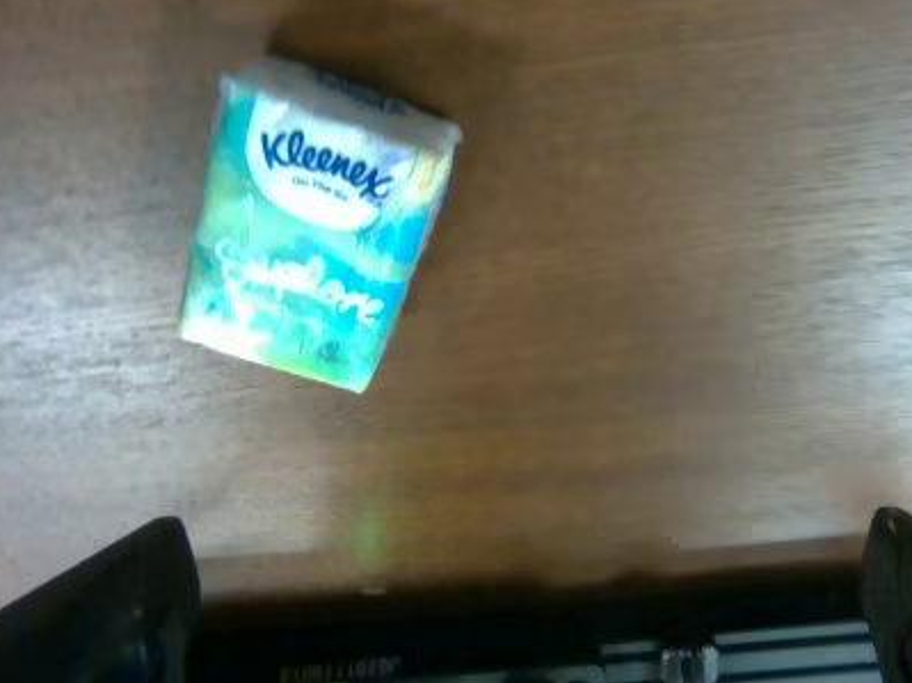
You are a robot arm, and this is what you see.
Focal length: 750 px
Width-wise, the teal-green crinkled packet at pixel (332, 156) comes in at 5 cm.
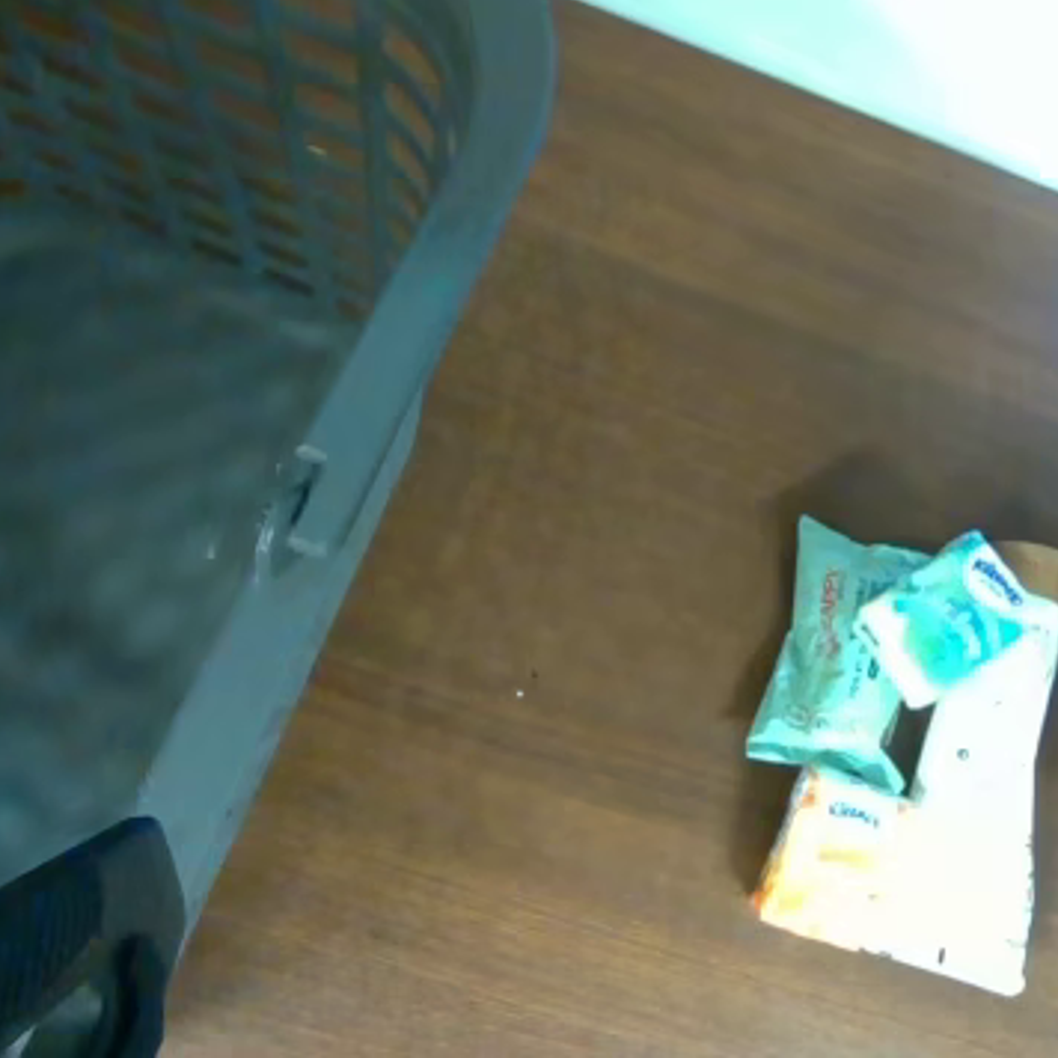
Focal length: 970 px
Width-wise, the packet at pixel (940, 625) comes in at 5 cm.
